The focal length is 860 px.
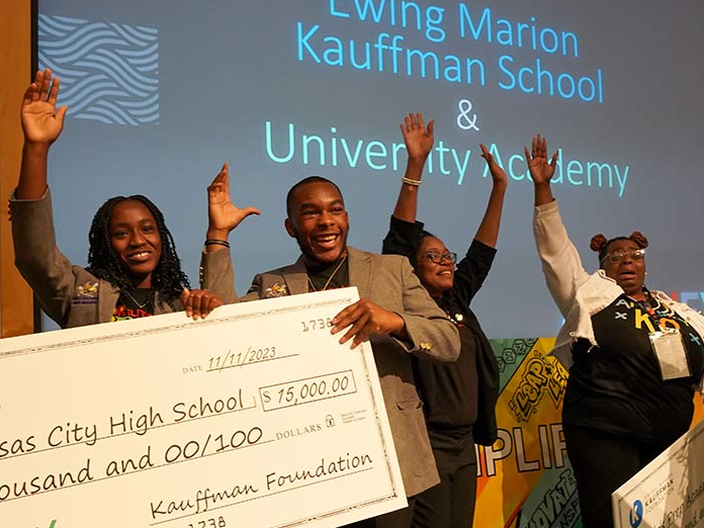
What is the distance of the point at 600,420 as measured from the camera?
270 cm

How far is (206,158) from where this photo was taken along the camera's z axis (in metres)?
3.26

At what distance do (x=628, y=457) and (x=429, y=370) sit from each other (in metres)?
0.73

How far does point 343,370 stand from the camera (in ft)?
6.46

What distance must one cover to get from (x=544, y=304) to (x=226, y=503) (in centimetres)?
254

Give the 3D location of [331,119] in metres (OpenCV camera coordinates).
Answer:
(-0.08, -0.58, 3.56)

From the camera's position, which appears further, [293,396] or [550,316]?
[550,316]

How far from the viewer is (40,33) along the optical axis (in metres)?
3.05

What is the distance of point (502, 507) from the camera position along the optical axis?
3.24 meters

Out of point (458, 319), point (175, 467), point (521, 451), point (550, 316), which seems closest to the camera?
point (175, 467)

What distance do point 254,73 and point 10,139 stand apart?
0.97 meters

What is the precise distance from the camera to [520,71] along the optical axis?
409 centimetres

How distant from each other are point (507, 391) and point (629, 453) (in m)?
0.72

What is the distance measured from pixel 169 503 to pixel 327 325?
524 mm

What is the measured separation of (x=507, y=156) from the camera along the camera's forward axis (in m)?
4.00

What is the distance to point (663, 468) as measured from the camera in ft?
7.99

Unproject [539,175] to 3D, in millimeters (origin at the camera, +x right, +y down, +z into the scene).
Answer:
(683, -316, 3157)

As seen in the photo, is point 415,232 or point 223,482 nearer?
point 223,482

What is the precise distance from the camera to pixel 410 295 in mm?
2193

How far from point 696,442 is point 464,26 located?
2207 millimetres

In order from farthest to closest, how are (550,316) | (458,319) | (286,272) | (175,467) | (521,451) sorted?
(550,316) > (521,451) > (458,319) > (286,272) > (175,467)

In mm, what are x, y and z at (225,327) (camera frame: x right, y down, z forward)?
(-279, 142, 1885)

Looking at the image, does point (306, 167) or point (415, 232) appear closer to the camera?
point (415, 232)
